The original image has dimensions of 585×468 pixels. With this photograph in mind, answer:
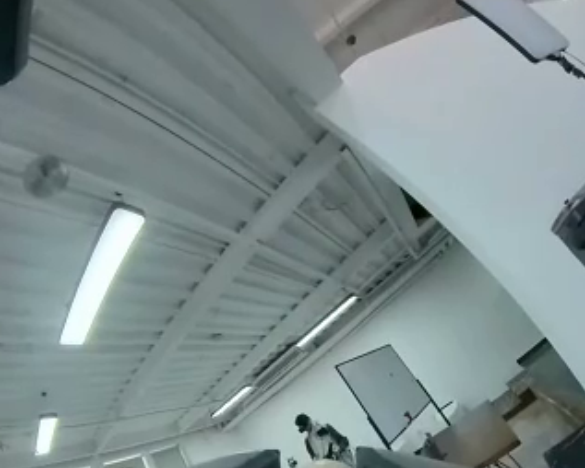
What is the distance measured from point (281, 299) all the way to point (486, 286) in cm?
339.8

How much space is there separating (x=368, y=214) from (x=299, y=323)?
1.994m

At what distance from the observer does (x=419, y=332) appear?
13.785 feet

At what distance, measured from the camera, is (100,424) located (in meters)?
3.231

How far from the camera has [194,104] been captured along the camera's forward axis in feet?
5.474

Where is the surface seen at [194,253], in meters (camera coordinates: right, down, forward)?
(-0.861, 0.147, 2.441)

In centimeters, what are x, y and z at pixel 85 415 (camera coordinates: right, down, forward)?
(-306.4, 235.5, 294.8)

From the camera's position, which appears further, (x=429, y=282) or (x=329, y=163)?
(x=429, y=282)

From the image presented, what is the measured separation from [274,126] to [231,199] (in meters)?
0.651

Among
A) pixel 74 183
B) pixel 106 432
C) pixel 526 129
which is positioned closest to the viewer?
pixel 526 129

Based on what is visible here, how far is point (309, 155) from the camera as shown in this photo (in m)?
2.366

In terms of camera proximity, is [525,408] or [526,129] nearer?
[526,129]

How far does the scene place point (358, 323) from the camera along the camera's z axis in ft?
15.327

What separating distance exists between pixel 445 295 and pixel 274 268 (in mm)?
3047

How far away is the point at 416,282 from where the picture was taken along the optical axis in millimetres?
4564

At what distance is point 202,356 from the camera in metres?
3.633

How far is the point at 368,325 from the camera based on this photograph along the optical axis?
4635 millimetres

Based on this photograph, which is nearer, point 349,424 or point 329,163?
point 329,163

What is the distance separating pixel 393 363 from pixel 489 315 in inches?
79.61

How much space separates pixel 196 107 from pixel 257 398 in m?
4.872

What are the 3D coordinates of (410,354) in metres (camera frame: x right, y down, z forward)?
(1.995, 1.948, 4.114)

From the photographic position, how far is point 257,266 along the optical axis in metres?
3.024

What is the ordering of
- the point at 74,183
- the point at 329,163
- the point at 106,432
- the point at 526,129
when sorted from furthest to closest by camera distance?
the point at 106,432, the point at 329,163, the point at 74,183, the point at 526,129
